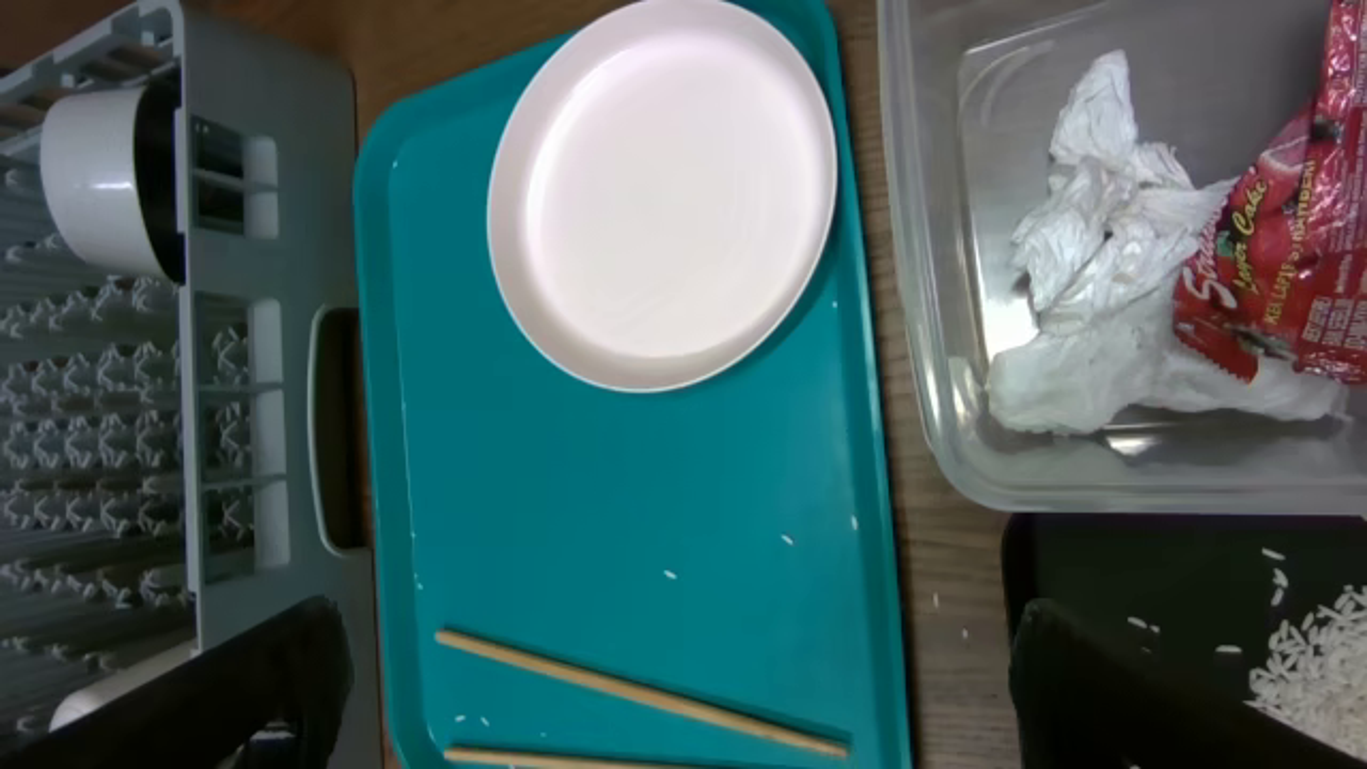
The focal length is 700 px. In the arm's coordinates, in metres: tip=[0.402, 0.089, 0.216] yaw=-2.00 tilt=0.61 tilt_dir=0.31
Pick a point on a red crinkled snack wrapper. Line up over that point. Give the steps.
Red crinkled snack wrapper: pixel (1269, 295)
Going straight down, the gripper lands at: (902, 467)
Gap right in the picture ≈ 0.110 m
Gap up in the picture ≈ 0.062 m
Picture right, in the arm's axes = (cos(yaw), sin(yaw)) = (cos(-2.00), sin(-2.00)) = (-0.416, -0.909)
Picture up, in the arm's axes = (-sin(yaw), cos(yaw)) = (0.909, -0.416)
Move = gap right × picture right + gap up × picture up = 0.110 × (-0.416, -0.909) + 0.062 × (0.909, -0.416) = (0.011, -0.126) m
Target = tip + move = (0.402, 0.089) + (0.011, -0.126) = (0.413, -0.037) m
Length of the move = √(0.011² + (-0.126)²) = 0.126 m
Already lined up (within 0.02 m)? 0.126 ≥ 0.02, so no
